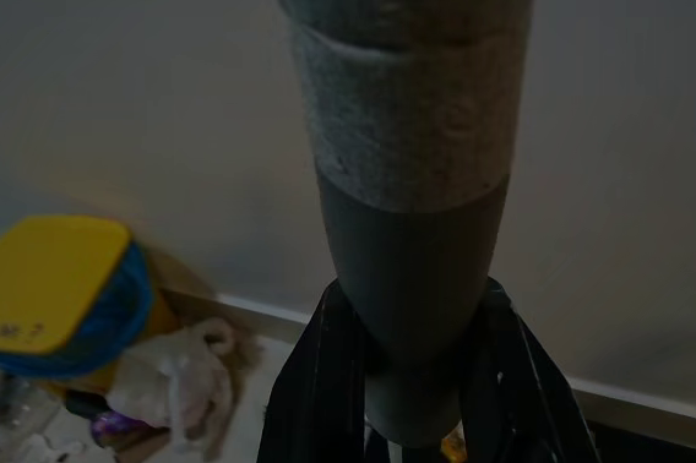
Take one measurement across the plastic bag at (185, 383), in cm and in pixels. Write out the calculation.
Physical size ≈ 18.6 cm
Edges: (113, 380), (231, 386)
Size in the image = √((231 − 113)² + (386 − 380)²) = 118 px
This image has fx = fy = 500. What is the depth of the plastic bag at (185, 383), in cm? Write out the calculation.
Distance from the camera = focal length × physical size ÷ size in the image = 500 × 18.6 ÷ 118 = 78.8 cm
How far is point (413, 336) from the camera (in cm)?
7.5
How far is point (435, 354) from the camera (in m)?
0.08
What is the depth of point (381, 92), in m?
0.06
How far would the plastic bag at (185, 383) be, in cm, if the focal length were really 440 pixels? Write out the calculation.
Distance from the camera = focal length × physical size ÷ size in the image = 440 × 18.6 ÷ 118 = 69.4 cm
